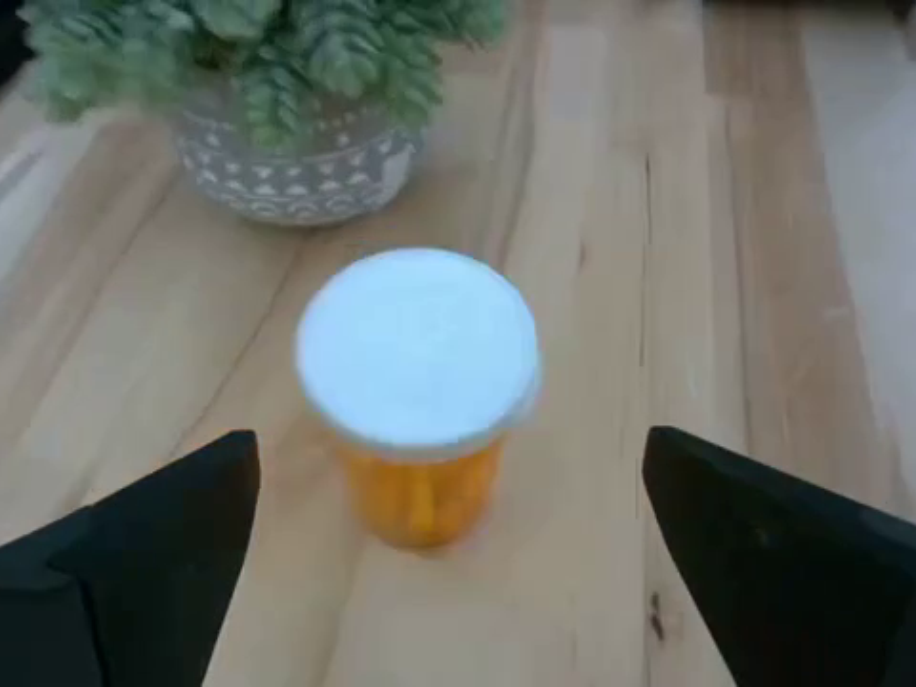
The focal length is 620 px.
1. What's the camera depth reading for the white cap at (418, 390), in inches? Answer in JSON.
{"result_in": 4.3}
2. Hey, how wide's the white cap at (418, 390), in inches? Answer in JSON.
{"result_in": 1.7}
